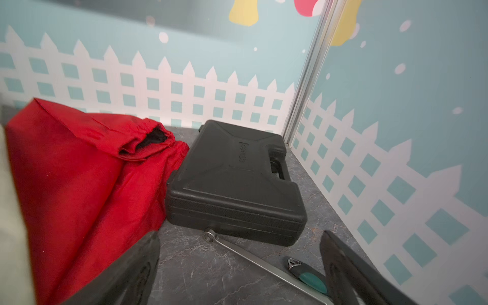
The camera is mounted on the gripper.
Would the red jacket at (78, 171) have to shift to the right or to the left to be centred horizontally in the shot?

Right.

Toward which side of the frame must the red jacket at (78, 171) be moved to get to the wrench at (253, 257)? Say left or right.

Right.

In which vertical direction, as seen in the image, should the gripper move to get closer to the wrench at (253, 257)?

Down.

Which lateral side of the fingertips, as seen in the photo, is the closed black tool case at (232, 179) on?

Left.

Toward the wrench at (253, 257) in the image: is the red jacket at (78, 171) moved up or down?

Down.

